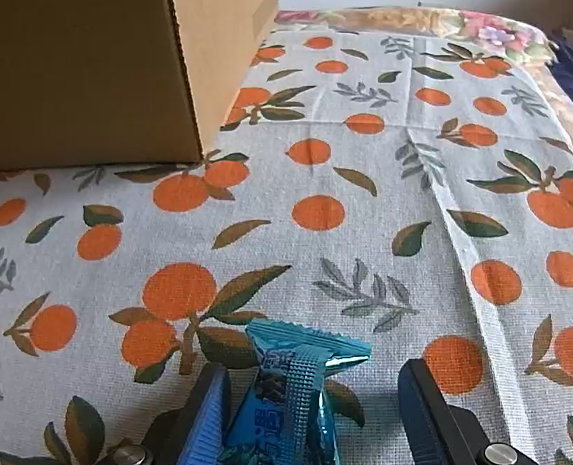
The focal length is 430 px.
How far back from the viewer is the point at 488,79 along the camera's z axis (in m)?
0.25

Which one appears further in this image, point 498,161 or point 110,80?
point 498,161

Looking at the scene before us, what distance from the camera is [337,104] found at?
0.23 m

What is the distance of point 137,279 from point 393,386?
0.325ft

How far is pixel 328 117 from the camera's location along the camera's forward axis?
222 mm

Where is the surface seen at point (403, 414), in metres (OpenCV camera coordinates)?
(0.031, 0.049, 0.106)

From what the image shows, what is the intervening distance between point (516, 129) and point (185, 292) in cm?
19.0

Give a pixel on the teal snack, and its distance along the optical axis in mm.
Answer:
(287,442), 99 mm

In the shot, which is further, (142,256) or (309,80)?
(309,80)

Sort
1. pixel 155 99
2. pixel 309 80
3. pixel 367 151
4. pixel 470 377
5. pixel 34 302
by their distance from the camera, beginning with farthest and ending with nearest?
pixel 309 80
pixel 367 151
pixel 155 99
pixel 34 302
pixel 470 377

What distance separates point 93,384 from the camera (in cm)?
12.6

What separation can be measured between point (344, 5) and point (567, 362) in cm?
199.4

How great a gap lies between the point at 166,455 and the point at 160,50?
5.64 inches

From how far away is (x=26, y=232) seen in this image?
18.0 cm

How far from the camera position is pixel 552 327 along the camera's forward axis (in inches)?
5.01

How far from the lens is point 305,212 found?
17.3cm

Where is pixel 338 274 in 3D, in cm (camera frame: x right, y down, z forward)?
(1.8, 1.5, 15.1)

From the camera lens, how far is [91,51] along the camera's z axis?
157 mm
